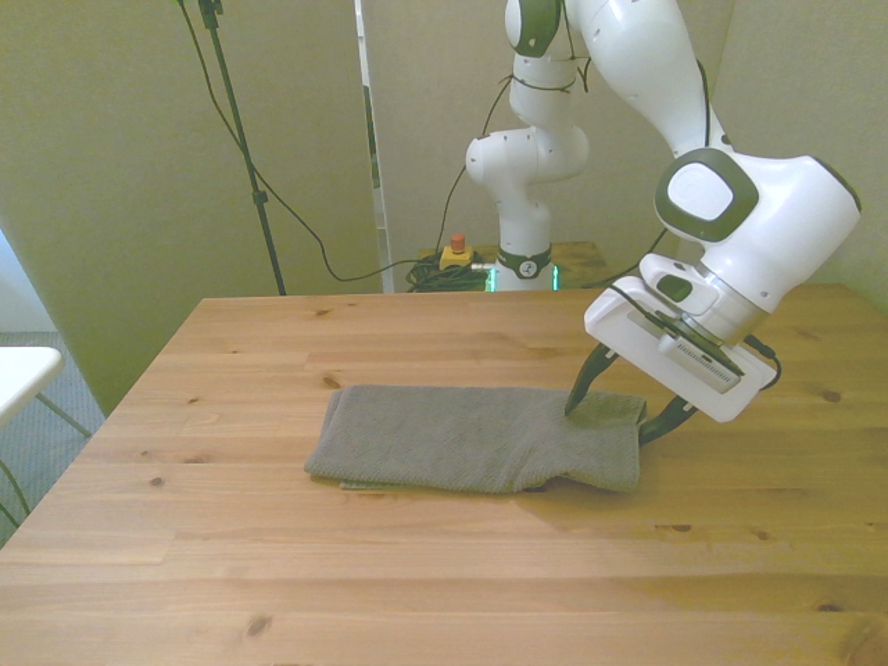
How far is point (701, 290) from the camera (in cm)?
53.0
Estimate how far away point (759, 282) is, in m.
0.51
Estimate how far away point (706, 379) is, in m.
0.58
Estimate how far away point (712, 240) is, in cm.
53.6
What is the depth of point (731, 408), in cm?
58.6
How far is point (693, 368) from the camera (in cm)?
57.9
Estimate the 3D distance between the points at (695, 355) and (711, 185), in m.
0.17
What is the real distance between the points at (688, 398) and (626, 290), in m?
0.14
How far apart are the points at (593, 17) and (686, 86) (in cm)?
13.9
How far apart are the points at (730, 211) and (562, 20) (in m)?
0.40
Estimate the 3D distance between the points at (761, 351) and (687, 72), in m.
0.34
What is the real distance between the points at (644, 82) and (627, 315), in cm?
29.3
